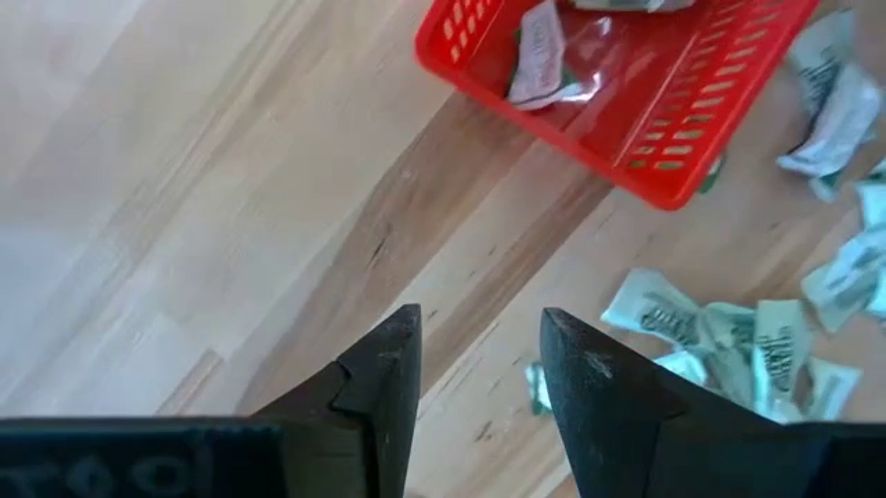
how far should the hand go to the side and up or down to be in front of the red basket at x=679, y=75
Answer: 0.098 m to the right; 0.063 m up
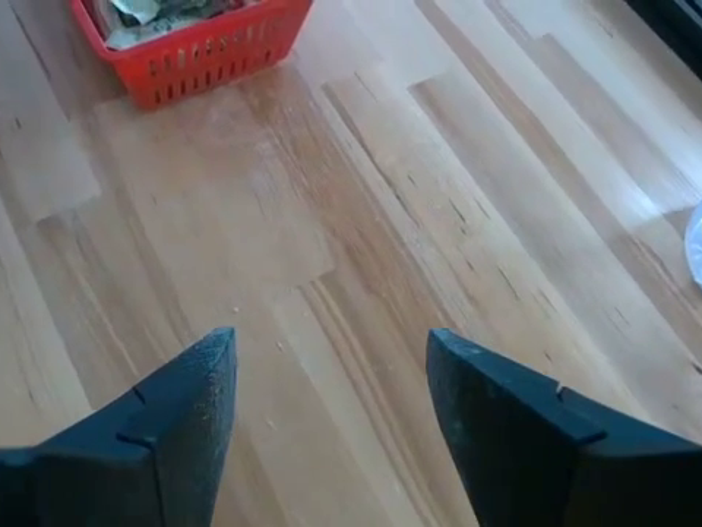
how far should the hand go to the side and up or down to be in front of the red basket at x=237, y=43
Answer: 0.038 m to the left; 0.077 m up
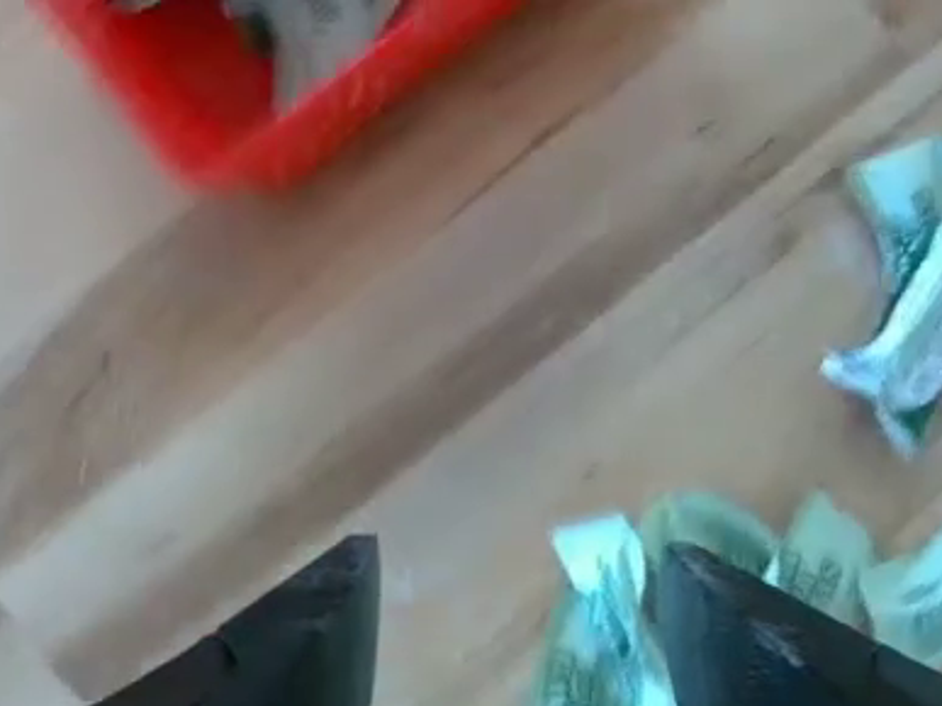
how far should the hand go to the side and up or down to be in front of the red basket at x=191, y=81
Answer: 0.079 m to the left; 0.074 m up
